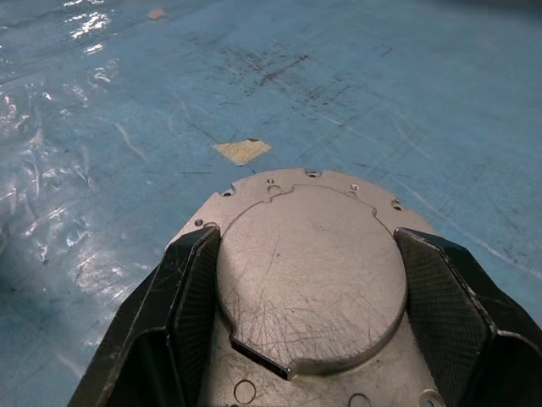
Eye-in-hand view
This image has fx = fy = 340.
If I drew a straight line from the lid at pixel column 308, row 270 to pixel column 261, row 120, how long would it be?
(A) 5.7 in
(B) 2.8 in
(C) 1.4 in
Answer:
(A)
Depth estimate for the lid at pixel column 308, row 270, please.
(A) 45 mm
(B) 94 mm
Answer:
(B)
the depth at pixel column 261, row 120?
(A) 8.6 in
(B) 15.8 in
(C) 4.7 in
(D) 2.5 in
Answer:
(A)
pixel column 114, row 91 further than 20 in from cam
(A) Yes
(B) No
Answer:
(B)
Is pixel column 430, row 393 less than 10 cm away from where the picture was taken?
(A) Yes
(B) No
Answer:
(A)
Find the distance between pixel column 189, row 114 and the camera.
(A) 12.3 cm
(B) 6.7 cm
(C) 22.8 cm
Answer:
(C)
